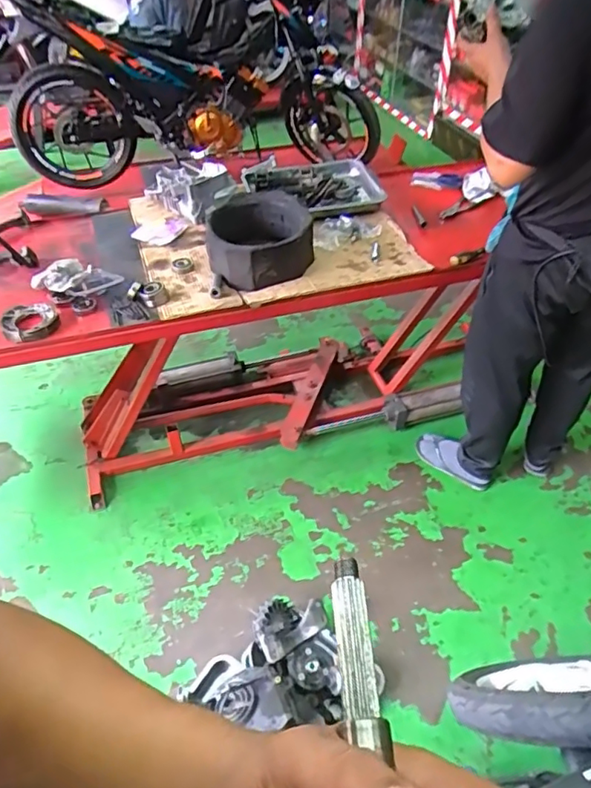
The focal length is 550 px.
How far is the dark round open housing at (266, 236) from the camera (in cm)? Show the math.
Endpoints: (205, 242), (313, 242)
True span ~ 28.2 cm
Apparent span = 313 - 205 = 108 px
Depth = focal length * true span / apparent span = 550 * 28.2 / 108 = 143.6 cm
